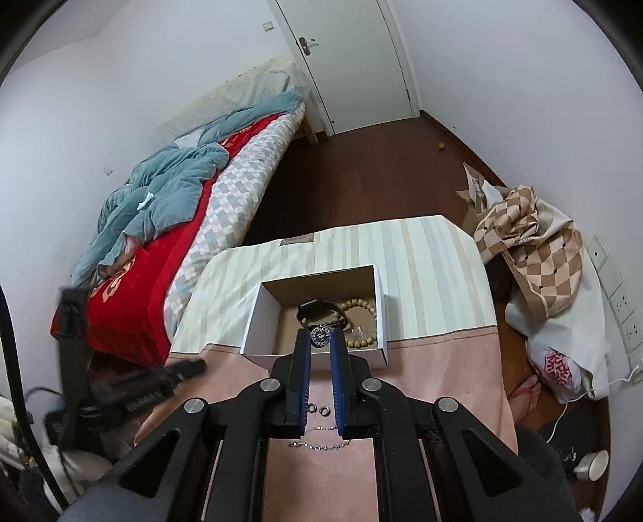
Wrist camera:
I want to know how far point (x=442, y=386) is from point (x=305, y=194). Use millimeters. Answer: About 1458mm.
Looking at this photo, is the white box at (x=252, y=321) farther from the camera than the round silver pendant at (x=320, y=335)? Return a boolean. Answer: True
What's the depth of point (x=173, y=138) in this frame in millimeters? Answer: About 1977mm.
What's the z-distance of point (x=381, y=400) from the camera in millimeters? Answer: About 66mm.
